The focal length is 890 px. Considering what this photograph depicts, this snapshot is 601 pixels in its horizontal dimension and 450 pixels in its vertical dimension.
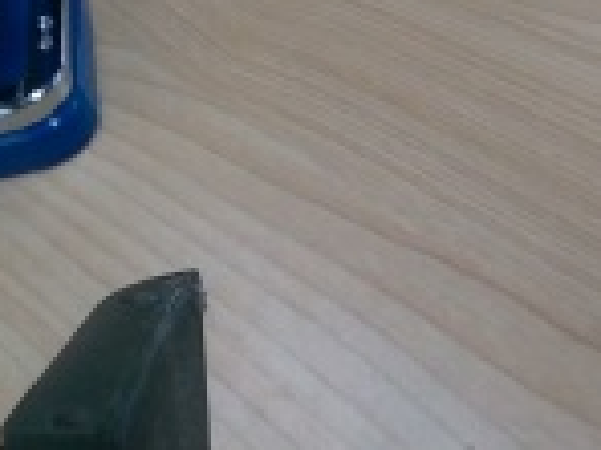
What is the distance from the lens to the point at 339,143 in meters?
0.217

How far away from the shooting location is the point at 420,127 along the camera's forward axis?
0.216 m

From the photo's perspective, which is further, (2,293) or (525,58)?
(525,58)

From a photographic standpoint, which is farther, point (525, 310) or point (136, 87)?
point (136, 87)

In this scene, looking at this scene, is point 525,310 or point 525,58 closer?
point 525,310

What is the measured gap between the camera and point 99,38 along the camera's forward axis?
0.258 metres

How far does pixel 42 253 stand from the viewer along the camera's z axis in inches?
8.21

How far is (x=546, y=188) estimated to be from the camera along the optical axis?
19.8 centimetres

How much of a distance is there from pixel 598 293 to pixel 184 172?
10.2cm

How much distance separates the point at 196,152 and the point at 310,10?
60 mm

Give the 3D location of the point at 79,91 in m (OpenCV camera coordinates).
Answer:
(-0.054, -0.033, 0.226)

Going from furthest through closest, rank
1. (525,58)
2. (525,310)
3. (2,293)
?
(525,58) → (2,293) → (525,310)

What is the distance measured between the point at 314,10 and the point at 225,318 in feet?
0.342

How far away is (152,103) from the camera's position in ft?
0.776

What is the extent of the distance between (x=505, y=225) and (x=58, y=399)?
0.137 metres

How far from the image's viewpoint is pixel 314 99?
229 mm

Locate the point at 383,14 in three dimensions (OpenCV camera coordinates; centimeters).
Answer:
(2.4, -5.8, 24.7)

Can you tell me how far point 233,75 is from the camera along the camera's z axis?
23.9cm

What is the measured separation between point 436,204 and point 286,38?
0.074m

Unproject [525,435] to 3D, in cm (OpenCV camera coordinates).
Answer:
(4.2, 4.0, 16.0)

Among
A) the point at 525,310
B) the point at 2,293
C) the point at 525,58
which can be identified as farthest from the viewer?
the point at 525,58

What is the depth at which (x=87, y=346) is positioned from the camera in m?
0.083

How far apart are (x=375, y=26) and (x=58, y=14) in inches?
3.27
